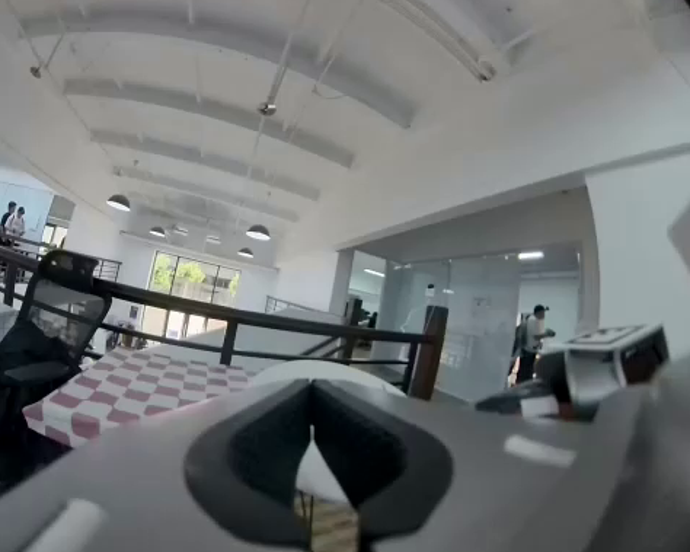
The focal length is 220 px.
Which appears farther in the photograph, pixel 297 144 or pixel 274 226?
pixel 274 226

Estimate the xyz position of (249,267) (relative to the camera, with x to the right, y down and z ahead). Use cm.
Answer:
(-265.9, -24.2, 576.0)

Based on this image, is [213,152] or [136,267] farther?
[136,267]

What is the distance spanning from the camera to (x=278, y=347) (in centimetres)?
264.9

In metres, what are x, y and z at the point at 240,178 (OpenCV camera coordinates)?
(-2.252, -2.196, 4.254)

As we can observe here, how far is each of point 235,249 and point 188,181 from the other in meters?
2.23

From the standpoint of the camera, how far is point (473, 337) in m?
3.50

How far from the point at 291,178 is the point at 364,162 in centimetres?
180.0

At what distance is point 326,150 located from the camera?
135.85 inches

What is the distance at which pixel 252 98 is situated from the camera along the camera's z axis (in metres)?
2.45

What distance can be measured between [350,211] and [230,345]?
10.029 feet

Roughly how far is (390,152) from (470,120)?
4.177 feet

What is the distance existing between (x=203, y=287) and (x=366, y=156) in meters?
5.03

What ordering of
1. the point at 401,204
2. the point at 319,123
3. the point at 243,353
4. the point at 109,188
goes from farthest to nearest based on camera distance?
the point at 109,188 > the point at 319,123 > the point at 401,204 > the point at 243,353

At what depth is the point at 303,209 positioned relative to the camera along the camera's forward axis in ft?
18.01

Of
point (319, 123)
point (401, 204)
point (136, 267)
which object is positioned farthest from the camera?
point (136, 267)

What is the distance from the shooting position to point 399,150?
2.71 m

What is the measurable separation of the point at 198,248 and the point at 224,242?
2.487 ft

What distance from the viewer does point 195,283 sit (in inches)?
196.39

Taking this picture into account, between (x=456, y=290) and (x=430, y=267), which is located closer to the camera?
(x=456, y=290)

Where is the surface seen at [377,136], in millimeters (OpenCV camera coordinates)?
(559, -2114, 3044)

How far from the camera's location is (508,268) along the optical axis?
10.524 feet

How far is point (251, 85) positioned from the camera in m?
2.22
